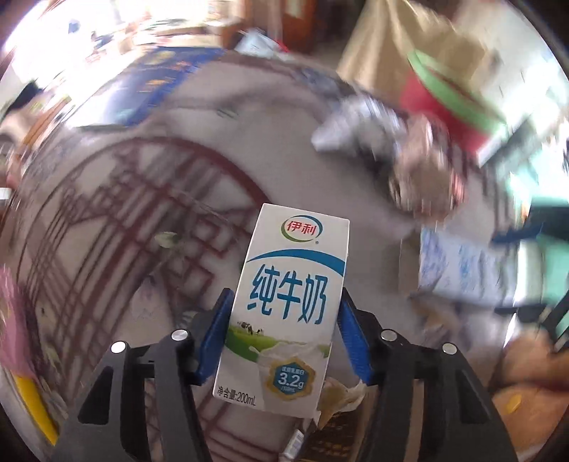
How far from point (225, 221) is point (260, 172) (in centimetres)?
5.6

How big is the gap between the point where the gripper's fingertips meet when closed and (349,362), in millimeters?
75

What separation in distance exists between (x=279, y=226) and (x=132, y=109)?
0.294 metres

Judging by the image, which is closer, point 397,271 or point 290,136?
point 397,271

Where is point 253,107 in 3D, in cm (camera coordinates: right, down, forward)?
(-3.7, -15.6, 22.3)

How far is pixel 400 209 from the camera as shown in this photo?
186 millimetres

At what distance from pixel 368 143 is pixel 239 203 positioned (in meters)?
0.128

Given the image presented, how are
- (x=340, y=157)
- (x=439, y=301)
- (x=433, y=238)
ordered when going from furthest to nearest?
(x=340, y=157) > (x=439, y=301) > (x=433, y=238)

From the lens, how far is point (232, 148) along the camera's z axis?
0.650ft

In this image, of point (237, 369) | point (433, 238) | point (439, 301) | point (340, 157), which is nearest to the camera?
point (237, 369)

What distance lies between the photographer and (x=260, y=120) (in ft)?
0.704

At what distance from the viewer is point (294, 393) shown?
85mm

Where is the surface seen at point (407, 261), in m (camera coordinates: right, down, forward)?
(0.106, 0.019, 0.169)

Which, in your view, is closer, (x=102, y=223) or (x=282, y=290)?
(x=282, y=290)

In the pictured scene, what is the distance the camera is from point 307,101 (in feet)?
0.764

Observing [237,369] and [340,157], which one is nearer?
[237,369]

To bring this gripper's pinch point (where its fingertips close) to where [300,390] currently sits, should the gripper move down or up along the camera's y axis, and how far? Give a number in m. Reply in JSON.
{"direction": "down", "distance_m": 0.036}

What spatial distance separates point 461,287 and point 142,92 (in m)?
0.458

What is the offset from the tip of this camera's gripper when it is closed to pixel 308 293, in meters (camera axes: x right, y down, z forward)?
(0.012, -0.009, -0.026)

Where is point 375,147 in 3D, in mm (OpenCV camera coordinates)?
(84, -85, 178)

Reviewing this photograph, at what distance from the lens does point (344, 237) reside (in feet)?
0.385

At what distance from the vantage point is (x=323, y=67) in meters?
0.276

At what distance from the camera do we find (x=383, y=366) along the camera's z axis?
6.2cm

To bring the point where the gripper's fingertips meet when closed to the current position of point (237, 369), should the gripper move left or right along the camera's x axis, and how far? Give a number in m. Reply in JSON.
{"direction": "left", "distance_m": 0.023}

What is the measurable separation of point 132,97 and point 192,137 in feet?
0.602

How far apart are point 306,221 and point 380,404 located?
0.096 metres

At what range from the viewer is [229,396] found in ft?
0.279
